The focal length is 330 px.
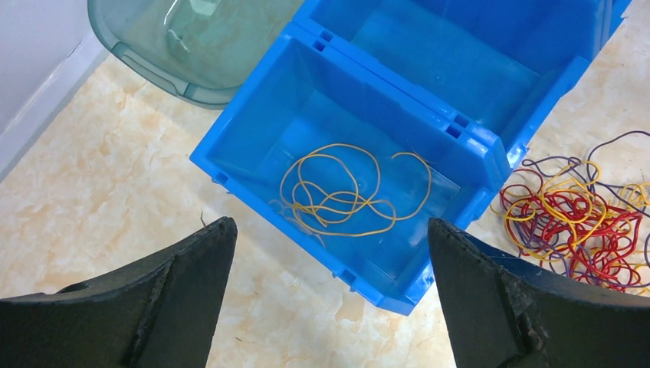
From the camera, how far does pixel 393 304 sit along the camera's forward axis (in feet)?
0.885

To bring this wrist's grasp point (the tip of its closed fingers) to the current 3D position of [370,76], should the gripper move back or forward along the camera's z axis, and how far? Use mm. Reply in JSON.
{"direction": "forward", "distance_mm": 125}

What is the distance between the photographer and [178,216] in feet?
1.328

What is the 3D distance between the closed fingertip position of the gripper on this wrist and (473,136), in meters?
0.165

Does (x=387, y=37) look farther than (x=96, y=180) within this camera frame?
No

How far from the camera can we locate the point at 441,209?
0.358m

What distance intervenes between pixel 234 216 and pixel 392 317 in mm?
212

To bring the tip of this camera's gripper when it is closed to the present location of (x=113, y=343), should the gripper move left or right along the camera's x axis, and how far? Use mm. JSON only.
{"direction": "left", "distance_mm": 44}

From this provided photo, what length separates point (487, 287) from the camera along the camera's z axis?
0.092m

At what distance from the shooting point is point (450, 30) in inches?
14.99

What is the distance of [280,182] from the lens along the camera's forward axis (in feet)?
1.268

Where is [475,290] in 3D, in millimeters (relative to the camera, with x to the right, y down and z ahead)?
(44, 32, 100)

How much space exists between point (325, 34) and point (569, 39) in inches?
8.69

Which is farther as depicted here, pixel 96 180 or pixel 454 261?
pixel 96 180

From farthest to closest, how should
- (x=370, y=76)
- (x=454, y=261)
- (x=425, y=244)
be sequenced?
(x=425, y=244) > (x=370, y=76) > (x=454, y=261)

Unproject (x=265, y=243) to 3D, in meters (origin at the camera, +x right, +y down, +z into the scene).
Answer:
(-0.075, 0.069, 0.386)

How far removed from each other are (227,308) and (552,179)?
38.8 cm

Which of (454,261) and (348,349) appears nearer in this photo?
(454,261)

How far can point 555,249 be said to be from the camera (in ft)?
0.985

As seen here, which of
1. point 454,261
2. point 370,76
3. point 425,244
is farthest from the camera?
point 425,244

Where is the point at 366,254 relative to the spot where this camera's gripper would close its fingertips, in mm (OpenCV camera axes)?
(39, 58, 215)

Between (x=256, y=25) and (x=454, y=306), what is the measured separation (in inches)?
16.30

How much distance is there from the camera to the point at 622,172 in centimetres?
34.2

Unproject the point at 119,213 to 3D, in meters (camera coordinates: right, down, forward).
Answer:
(-0.267, 0.037, 0.416)

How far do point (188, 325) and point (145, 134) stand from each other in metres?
0.393

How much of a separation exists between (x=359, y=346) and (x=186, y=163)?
0.297m

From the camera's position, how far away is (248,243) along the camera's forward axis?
1.276 ft
